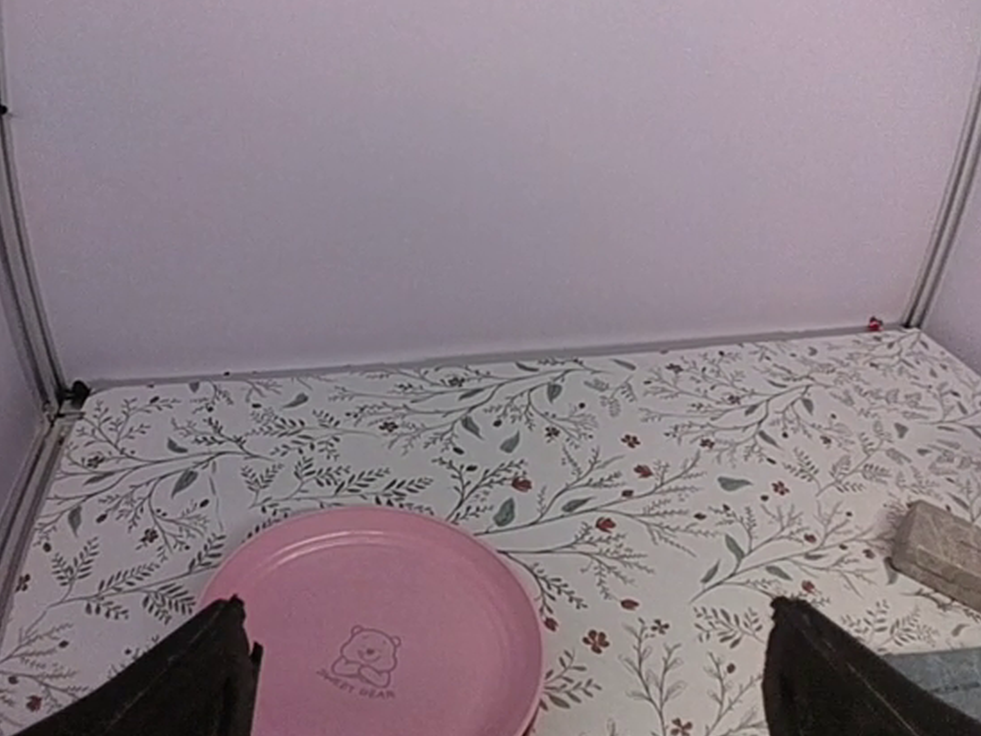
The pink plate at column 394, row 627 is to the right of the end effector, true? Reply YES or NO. NO
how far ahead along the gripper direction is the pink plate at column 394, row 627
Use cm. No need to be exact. The forward offset of the pink plate at column 394, row 627 from the gripper's fingertips along the tool axis is 16 cm.
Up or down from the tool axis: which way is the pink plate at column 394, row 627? In the tool frame, the vertical direction toward the pink plate at column 394, row 627 is down.
